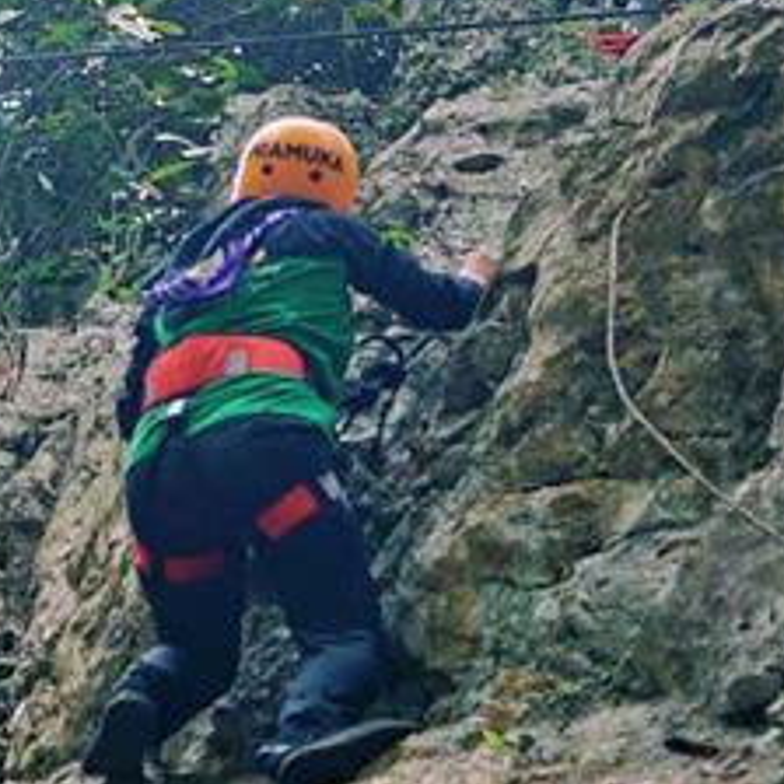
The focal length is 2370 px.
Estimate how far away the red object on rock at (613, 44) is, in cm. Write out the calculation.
Edge pixels: (587, 37), (640, 37)
Physical size ~ 14.9 cm
Size in pixels = 640 - 587 = 53 px
Distance = focal length * physical size / size in pixels = 2370 * 14.9 / 53 = 666.3 cm
